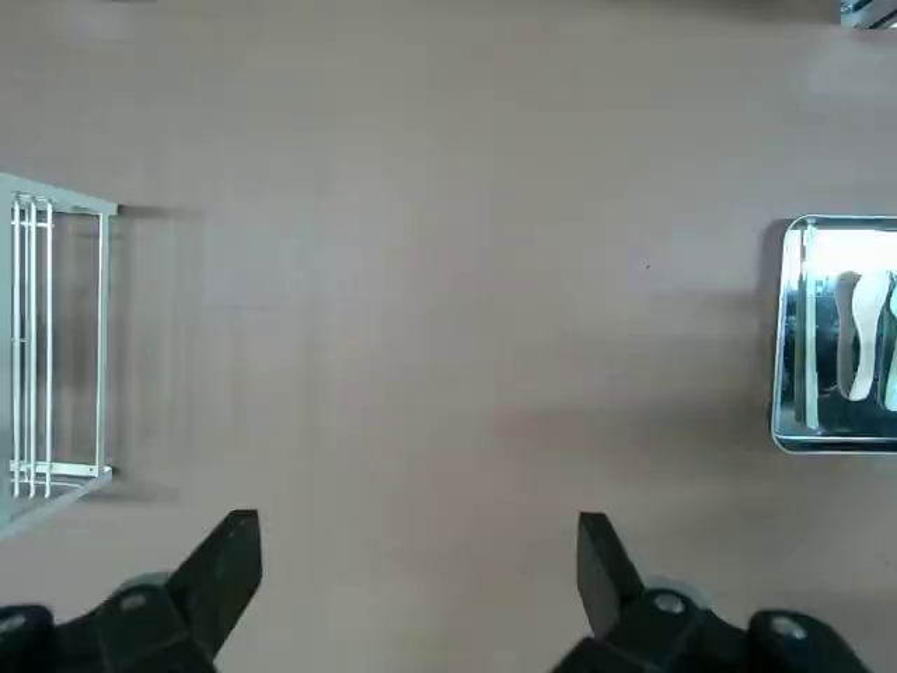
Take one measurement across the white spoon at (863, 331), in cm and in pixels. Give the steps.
Real size ≈ 14.7 cm
Edges: (852, 400), (874, 272)
Size in pixels = √((874 - 852)² + (400 - 272)²) = 130 px
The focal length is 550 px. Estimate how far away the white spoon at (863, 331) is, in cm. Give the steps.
Distance = focal length × real size / size in pixels = 550 × 14.7 / 130 = 62.2 cm
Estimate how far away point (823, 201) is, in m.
0.604
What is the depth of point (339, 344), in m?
0.614
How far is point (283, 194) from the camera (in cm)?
60.1
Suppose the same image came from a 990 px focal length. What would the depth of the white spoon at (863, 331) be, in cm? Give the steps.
Distance = focal length × real size / size in pixels = 990 × 14.7 / 130 = 111.9 cm
